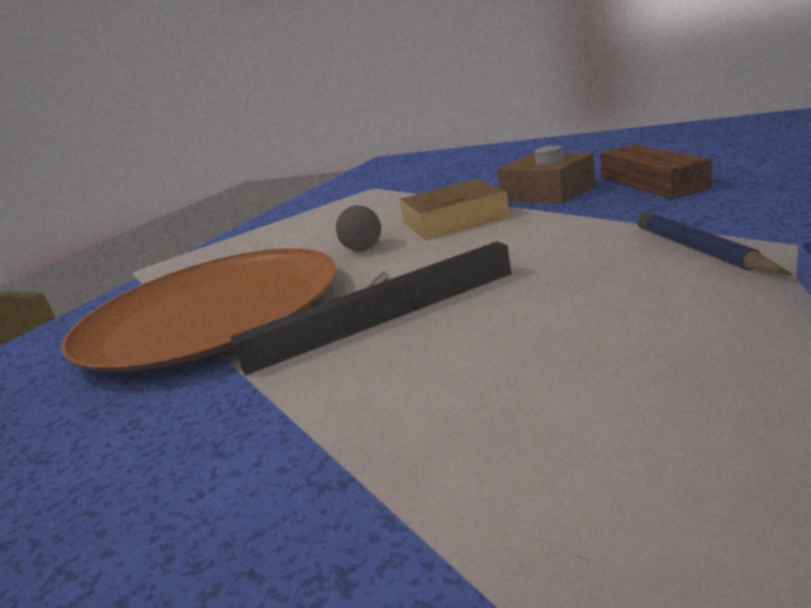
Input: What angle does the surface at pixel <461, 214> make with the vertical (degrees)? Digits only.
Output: 0
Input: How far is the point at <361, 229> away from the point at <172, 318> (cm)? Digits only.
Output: 16.5
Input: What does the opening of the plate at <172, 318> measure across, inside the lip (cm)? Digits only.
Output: 19.4
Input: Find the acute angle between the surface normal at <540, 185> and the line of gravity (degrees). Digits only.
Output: 90
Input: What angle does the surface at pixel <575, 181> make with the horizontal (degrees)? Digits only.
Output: 90
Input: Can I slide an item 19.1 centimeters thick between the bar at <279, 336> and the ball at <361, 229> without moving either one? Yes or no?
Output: no
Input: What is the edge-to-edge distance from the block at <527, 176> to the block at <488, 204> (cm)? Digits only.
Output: 1.7
